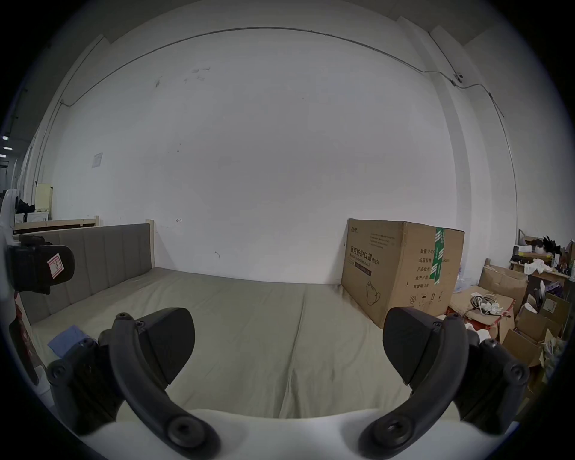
The spot at <360, 177> sits 116.3 centimeters from the camera.
Of the two, the spot at <199, 102> and the spot at <363, 371>, the farther is the spot at <199, 102>.
The distance from the camera to the spot at <150, 262> is 104.4 centimeters.
